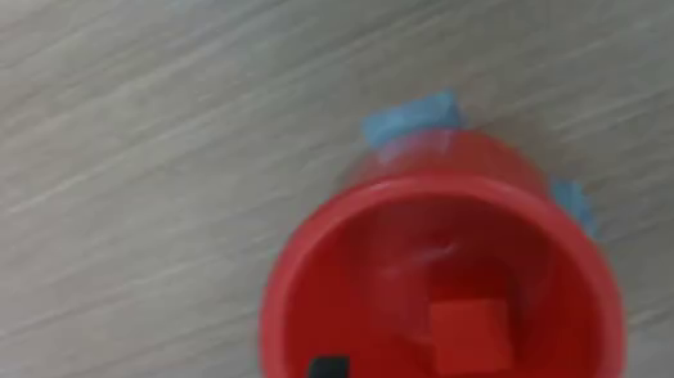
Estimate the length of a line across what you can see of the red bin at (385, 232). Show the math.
True size ≈ 8.5 cm
Edges: (273, 270), (607, 270)
Apparent size = 607 - 273 = 334 px
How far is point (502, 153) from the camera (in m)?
0.249
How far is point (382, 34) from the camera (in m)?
0.262
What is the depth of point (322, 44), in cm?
26.4
